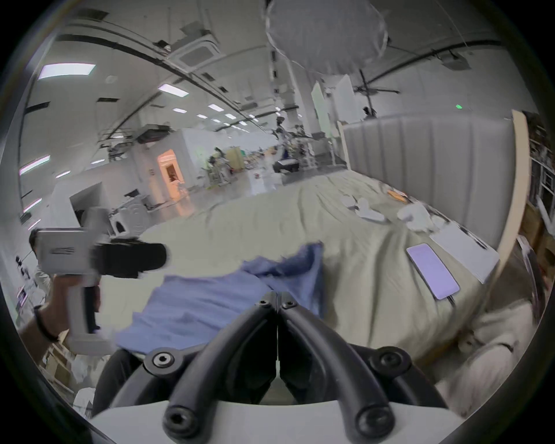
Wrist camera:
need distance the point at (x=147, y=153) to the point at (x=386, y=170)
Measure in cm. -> roughly 910.9 cm
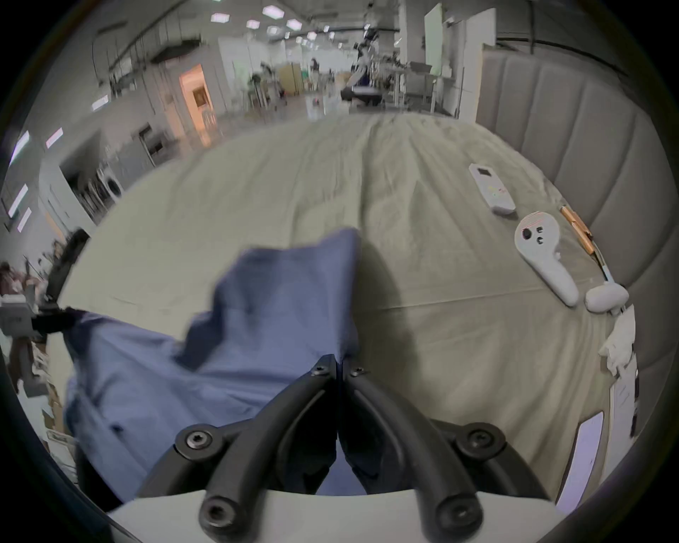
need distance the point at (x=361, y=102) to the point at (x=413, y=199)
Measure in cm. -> roughly 359.0 cm
